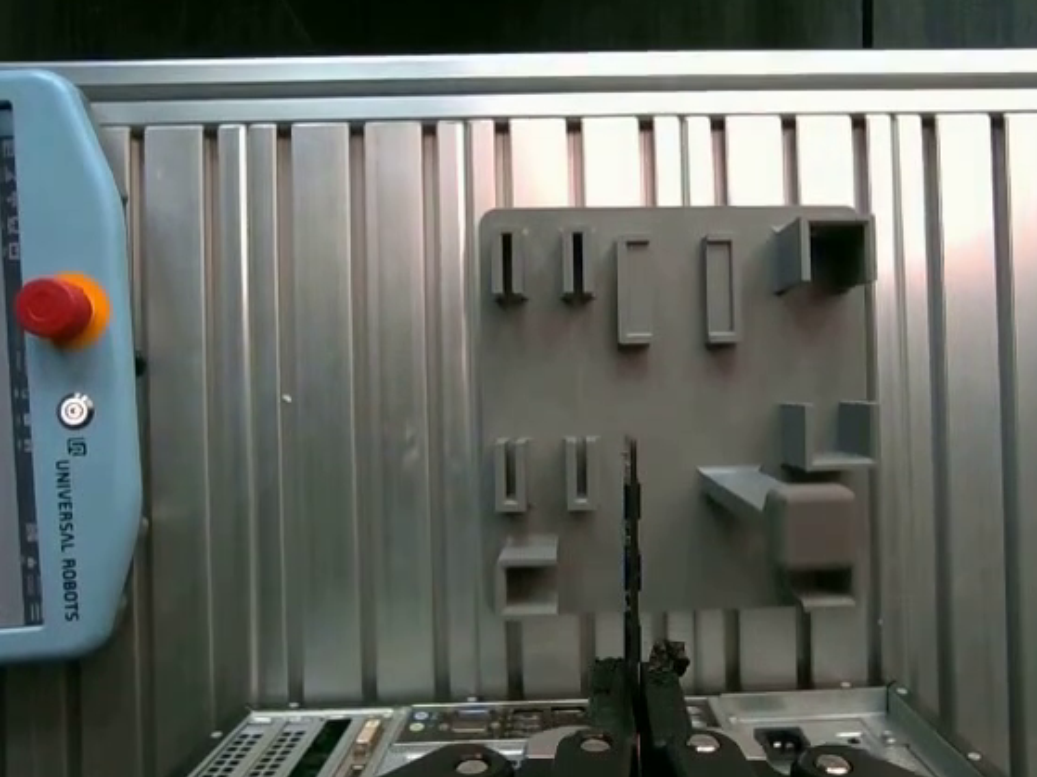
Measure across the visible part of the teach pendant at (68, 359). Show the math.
Actual span ~ 28.6 cm
Endpoints: (68, 82), (68, 657)
Span in the image = 657 - 82 = 575 px
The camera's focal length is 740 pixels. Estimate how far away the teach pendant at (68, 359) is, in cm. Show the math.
Distance = focal length * actual span / span in the image = 740 * 28.6 / 575 = 36.8 cm
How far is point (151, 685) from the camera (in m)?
0.394
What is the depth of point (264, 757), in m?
0.330
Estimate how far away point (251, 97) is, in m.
0.400
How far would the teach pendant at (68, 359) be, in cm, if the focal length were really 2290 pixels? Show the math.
Distance = focal length * actual span / span in the image = 2290 * 28.6 / 575 = 113.9 cm
